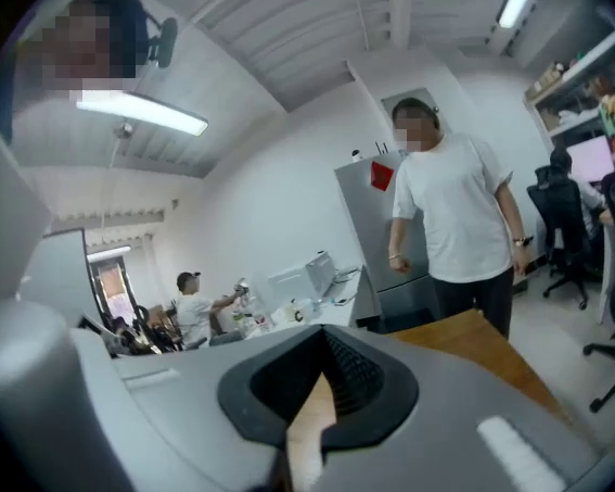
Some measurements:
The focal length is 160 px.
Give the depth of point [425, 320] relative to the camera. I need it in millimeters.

809

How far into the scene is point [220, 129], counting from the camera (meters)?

1.764

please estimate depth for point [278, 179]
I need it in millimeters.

1781

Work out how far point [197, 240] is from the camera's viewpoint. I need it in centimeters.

250.8

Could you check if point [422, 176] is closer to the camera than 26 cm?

No.

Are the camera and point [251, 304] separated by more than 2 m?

No.

